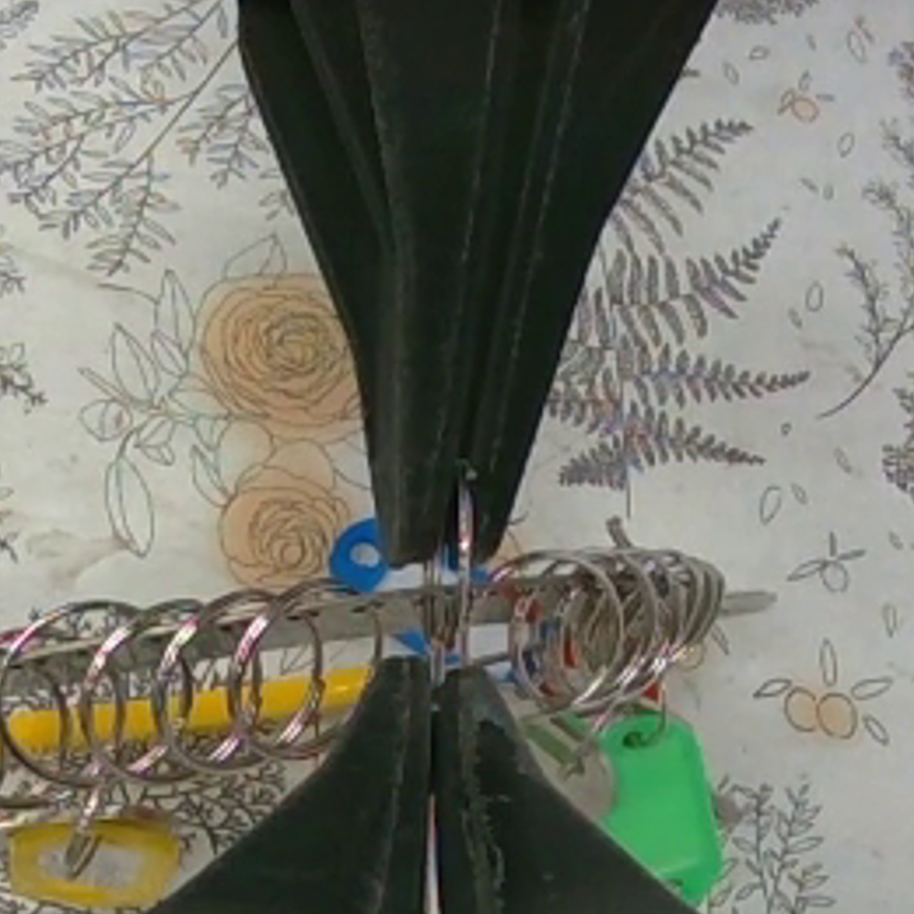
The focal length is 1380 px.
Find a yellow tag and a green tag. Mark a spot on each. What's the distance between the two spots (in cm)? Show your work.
Yellow tag: pixel (131, 866), depth ~ 23.1 cm
Green tag: pixel (660, 821), depth ~ 23.6 cm
Difference across the image ~ 9.0 cm
Depth difference = 23.6 - 23.1 = 0.5 cm
Straight-line distance = sqrt(difference across the image**2 + depth difference**2) = sqrt(9.0**2 + 0.5**2) = 9.0 cm
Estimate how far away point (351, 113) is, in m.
0.16
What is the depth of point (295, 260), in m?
0.29
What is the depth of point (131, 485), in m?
0.26
